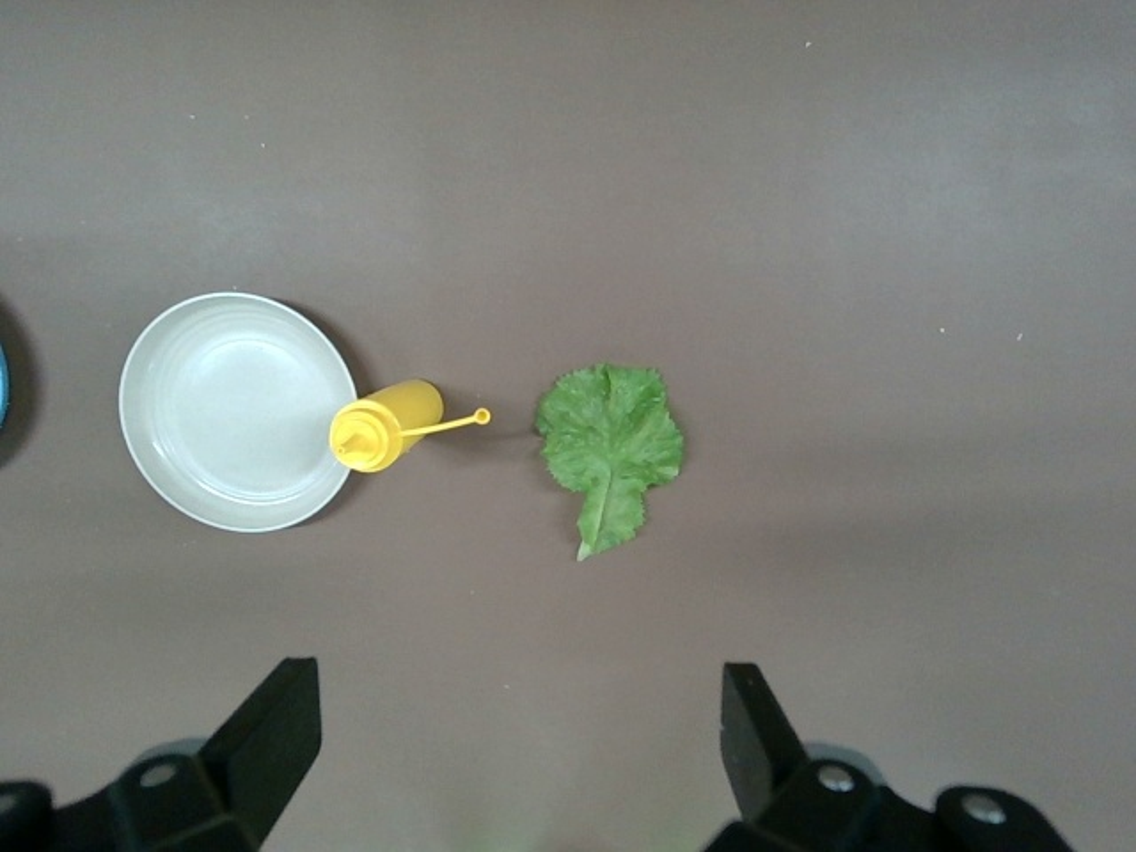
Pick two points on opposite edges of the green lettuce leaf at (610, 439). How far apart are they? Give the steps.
True span ≈ 14.1 cm
Edges: (586, 367), (639, 525)
Span in pixels = √((639 - 586)² + (525 - 367)²) = 167 px
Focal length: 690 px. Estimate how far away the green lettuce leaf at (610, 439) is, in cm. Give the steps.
Depth = focal length · true span / span in pixels = 690 · 14.1 / 167 = 58.3 cm
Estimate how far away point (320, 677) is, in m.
0.63
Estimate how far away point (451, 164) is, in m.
0.54
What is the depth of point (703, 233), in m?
0.55
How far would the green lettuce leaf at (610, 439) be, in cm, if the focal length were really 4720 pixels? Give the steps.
Depth = focal length · true span / span in pixels = 4720 · 14.1 / 167 = 398.5 cm
